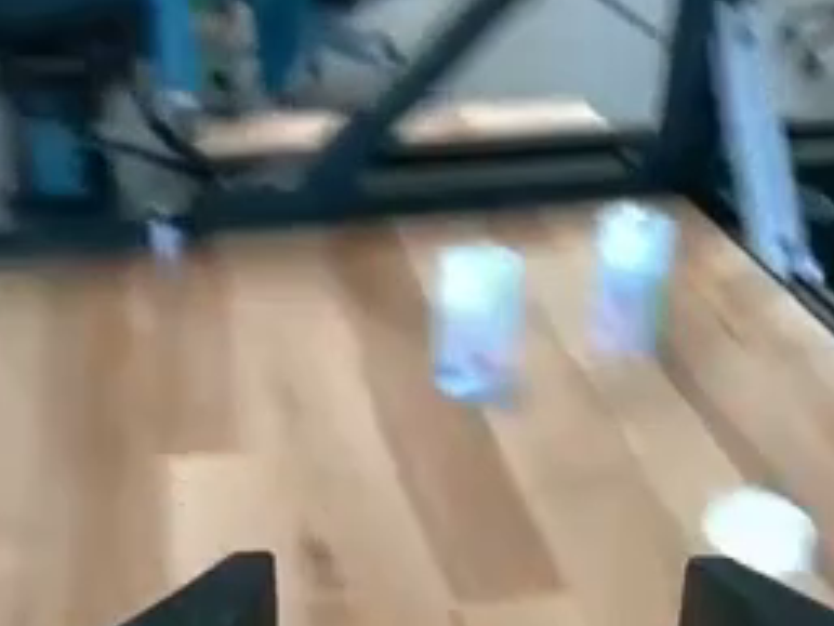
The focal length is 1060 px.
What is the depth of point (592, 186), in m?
0.618
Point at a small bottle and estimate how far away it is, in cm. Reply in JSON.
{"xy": [637, 235], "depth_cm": 45.6}
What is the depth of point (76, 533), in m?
0.380
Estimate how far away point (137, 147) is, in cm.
57.1
